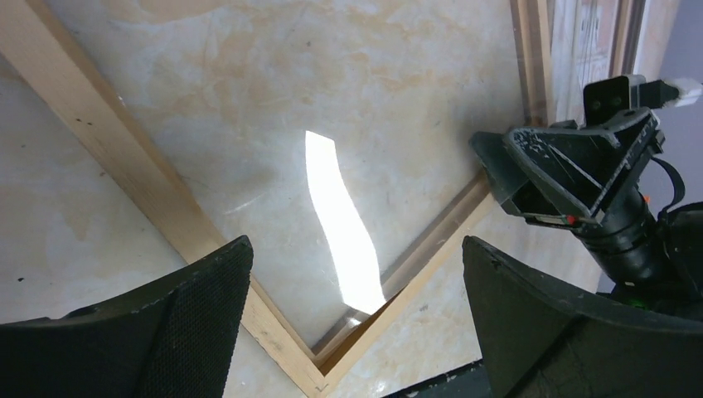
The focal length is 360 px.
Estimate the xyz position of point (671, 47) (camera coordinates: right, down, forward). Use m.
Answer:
(0.598, -0.288, 0.674)

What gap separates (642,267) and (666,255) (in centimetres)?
2.0

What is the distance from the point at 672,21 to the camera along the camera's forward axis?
2.047 feet

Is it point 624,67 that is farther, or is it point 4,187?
point 624,67

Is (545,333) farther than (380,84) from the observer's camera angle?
No

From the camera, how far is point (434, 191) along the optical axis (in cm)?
28.6

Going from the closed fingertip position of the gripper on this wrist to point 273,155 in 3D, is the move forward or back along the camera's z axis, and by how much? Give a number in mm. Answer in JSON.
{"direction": "forward", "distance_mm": 40}

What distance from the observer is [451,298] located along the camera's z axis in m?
0.34

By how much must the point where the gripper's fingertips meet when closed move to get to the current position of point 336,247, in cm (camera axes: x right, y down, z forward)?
(-1.3, 1.2, 8.3)

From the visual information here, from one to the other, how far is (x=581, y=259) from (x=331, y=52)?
564 mm

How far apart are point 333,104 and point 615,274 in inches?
11.33

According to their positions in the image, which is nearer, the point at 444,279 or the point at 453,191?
the point at 453,191

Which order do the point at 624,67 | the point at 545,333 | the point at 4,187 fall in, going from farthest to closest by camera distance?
the point at 624,67
the point at 4,187
the point at 545,333

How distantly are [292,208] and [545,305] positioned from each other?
14.6 cm

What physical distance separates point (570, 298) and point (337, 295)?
0.17 meters

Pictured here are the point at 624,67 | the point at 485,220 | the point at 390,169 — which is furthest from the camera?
the point at 624,67

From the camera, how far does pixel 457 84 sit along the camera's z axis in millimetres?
275

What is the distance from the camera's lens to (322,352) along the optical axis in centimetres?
24.1

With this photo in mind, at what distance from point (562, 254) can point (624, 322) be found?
517mm

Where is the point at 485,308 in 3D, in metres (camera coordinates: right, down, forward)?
(0.044, 0.037, 0.122)

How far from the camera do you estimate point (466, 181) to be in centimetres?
31.1

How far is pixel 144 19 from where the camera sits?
0.461 ft

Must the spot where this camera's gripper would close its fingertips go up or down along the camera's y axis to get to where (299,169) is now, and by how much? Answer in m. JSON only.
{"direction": "up", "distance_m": 0.036}

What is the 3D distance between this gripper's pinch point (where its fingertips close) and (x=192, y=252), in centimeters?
8.0

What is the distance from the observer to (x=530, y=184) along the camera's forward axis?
0.29 meters

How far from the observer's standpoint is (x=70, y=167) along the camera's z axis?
0.445 ft

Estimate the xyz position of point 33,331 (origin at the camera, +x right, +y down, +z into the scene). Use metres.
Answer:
(-0.043, 0.018, 0.047)
